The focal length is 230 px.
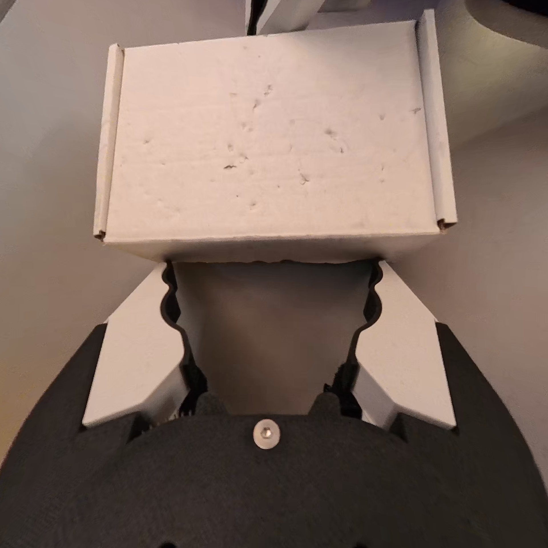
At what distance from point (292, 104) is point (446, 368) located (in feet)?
0.39

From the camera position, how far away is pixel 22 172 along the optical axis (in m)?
0.17

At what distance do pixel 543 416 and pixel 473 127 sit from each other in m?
0.18

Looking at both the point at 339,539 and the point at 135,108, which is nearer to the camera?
the point at 339,539

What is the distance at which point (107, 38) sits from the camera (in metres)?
0.19

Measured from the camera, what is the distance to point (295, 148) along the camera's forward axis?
10.3 centimetres

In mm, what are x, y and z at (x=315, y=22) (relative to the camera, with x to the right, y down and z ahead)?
(33, -198, 181)

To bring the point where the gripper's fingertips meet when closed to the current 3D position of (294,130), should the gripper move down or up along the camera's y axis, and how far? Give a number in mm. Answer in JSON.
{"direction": "up", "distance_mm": 51}

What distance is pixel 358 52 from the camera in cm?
10.6

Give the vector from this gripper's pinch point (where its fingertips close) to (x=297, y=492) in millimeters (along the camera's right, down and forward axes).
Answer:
(5, 54, -110)

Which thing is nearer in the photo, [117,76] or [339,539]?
[339,539]

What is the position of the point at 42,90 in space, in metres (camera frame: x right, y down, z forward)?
(-0.186, -0.148, 0.185)

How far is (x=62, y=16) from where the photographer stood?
197 millimetres

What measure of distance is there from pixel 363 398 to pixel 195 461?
4.8cm

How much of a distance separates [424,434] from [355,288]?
0.10m

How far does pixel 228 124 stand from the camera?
0.11 metres

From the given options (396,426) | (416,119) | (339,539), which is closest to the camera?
(339,539)

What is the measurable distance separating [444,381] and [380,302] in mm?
34

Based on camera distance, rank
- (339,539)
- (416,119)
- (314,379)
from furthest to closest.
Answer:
(314,379), (416,119), (339,539)

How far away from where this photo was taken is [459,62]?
168 millimetres

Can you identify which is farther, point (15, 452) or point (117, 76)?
point (117, 76)

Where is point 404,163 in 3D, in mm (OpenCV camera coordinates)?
(56, -47, 98)

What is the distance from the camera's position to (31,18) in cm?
19.9

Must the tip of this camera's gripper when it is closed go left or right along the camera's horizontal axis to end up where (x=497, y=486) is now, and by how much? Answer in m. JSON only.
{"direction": "right", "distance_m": 0.045}

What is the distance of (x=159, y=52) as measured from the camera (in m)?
0.12

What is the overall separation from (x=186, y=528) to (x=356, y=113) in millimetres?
141

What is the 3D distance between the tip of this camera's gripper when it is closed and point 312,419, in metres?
0.11
